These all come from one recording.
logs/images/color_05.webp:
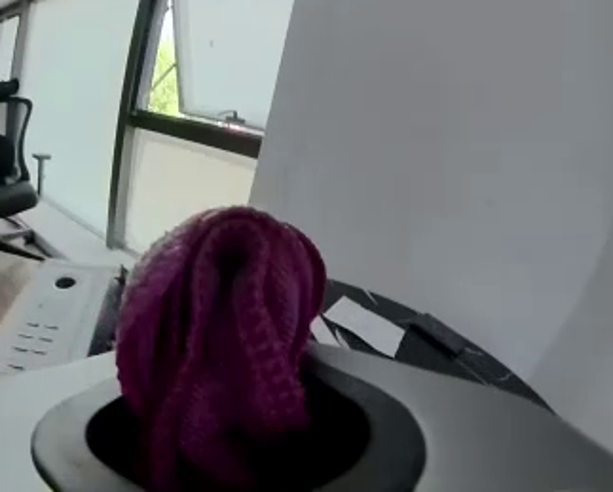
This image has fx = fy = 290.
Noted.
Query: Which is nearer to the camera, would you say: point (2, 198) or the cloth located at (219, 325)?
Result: The cloth located at (219, 325).
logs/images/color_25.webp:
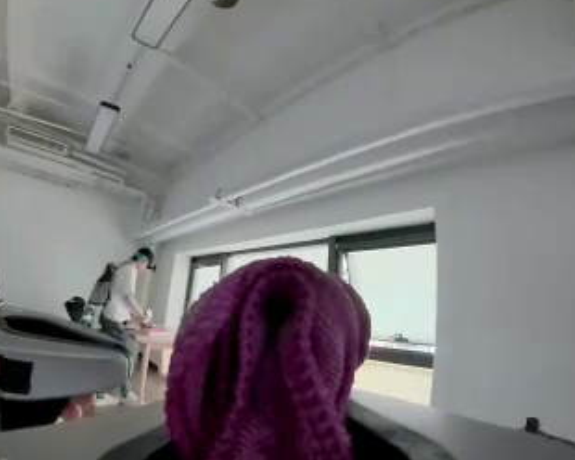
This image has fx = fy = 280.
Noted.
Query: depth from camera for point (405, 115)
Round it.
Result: 173 cm.
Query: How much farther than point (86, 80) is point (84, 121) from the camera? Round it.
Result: 69 cm.
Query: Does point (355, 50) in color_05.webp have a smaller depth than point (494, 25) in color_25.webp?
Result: Yep.
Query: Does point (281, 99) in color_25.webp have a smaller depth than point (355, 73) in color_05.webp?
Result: Nope.
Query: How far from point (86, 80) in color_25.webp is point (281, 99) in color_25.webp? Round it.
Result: 227 cm.
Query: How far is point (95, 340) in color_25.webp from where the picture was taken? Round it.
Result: 14 cm.
